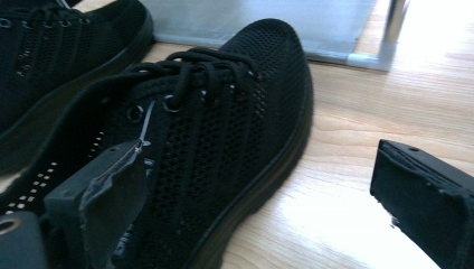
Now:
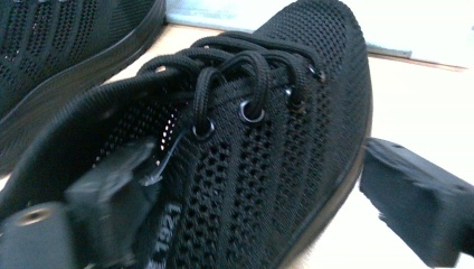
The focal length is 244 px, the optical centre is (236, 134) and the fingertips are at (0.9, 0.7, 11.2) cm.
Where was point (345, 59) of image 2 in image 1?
[283, 65]
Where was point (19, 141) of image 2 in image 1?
[30, 142]
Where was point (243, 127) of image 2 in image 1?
[202, 108]
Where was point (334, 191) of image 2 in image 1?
[276, 162]
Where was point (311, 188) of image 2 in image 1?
[250, 156]
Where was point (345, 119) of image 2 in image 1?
[280, 108]
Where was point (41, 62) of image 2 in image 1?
[47, 76]
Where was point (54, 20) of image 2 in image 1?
[58, 42]
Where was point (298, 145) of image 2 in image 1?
[239, 124]
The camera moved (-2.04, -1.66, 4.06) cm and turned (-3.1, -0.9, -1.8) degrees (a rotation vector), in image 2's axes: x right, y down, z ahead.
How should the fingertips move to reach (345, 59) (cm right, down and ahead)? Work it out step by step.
Same point in image 1: (283, 65)
Lens distortion: small
With the camera's turn undone = (283, 65) rotated by (3.1, 0.9, 1.8) degrees = (290, 52)
Parallax in x = 290 − 345 = -55 px
Pixels from centre = 290 − 236 = 54 px
Depth = (focal length × move right − pixels from centre × move ahead) / parallax = (244 × (-2.04) − 54 × 4.06) / (-55) = (-497.76 − 219.24) / (-55) = -717 / (-55) = 13.0 cm
Right of the camera = (x − centre x) × depth / focal length = (345 − 236) × 13.0 / 244 = 5.8 cm
Down from the camera = (y − centre y) × depth / focal length = (59 − 134) × 13.0 / 244 = -4.0 cm
Offset = (right, down, depth) − fingertips = (5.8, -4.0, 13.0) − (0.9, 0.7, 11.2) = (4.9, -4.7, 1.8) cm
Between the fingers? no
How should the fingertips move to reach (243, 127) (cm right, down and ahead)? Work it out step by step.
Same point in image 1: (202, 108)
Lens distortion: small
With the camera's turn undone = (202, 108) rotated by (3.1, 0.9, 1.8) degrees = (207, 94)
Parallax in x = 207 − 243 = -36 px
Pixels from centre = 207 − 236 = -29 px
Depth = (focal length × move right − pixels from centre × move ahead) / parallax = (244 × (-2.04) − (-29) × 4.06) / (-36) = (-497.76 − (-117.74)) / (-36) = -380.02 / (-36) = 10.6 cm
Right of the camera = (x − centre x) × depth / focal length = (243 − 236) × 10.6 / 244 = 0.3 cm
Down from the camera = (y − centre y) × depth / focal length = (127 − 134) × 10.6 / 244 = -0.3 cm
Offset = (right, down, depth) − fingertips = (0.3, -0.3, 10.6) − (0.9, 0.7, 11.2) = (-0.6, -1.0, -0.6) cm
Between the fingers? maybe
